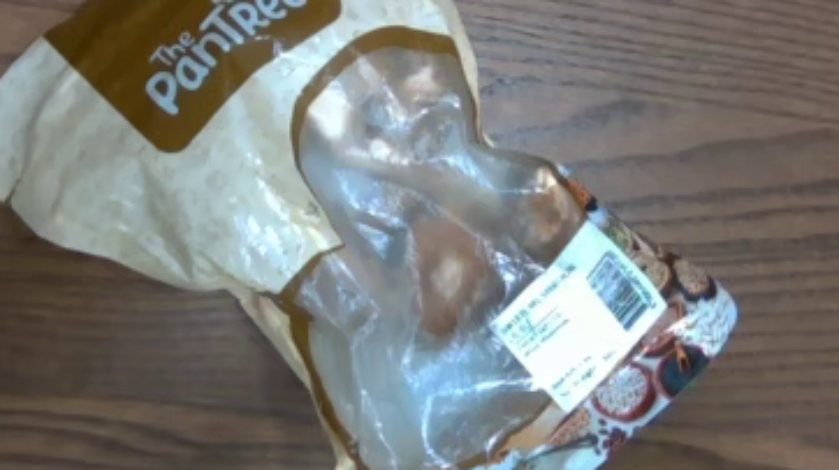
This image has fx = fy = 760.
Which way the brown snack bag at 225,135 moves to reach the white barcode label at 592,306, left or right in the image: right.
Vertical direction in the photo, the white barcode label to the brown snack bag at 225,135: up.
